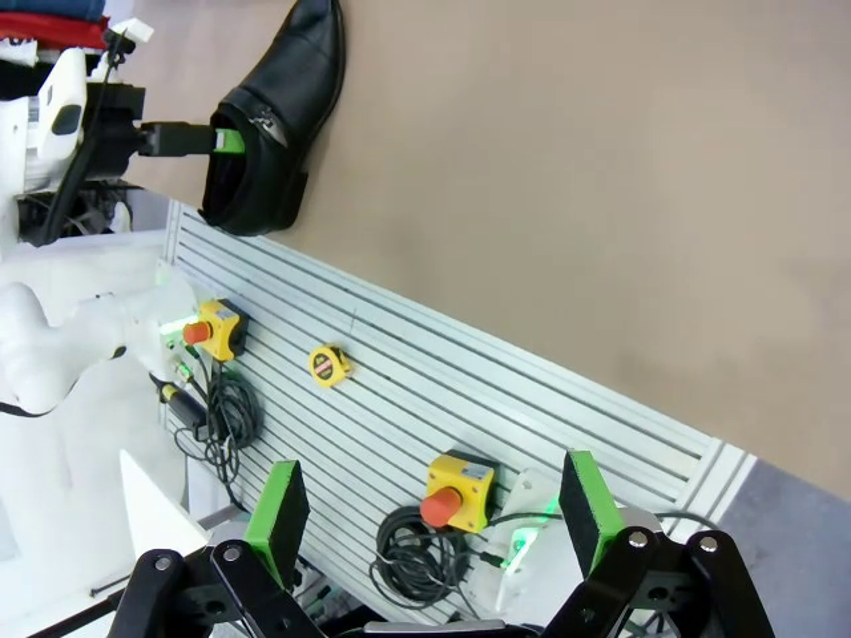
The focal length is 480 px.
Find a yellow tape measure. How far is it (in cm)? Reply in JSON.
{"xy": [329, 364], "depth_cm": 67.7}
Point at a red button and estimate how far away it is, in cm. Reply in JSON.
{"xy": [442, 505], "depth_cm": 51.8}
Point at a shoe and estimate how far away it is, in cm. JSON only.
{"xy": [279, 109], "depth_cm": 41.4}
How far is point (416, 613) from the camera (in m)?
0.69
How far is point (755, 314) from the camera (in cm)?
29.0
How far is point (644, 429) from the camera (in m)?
0.48
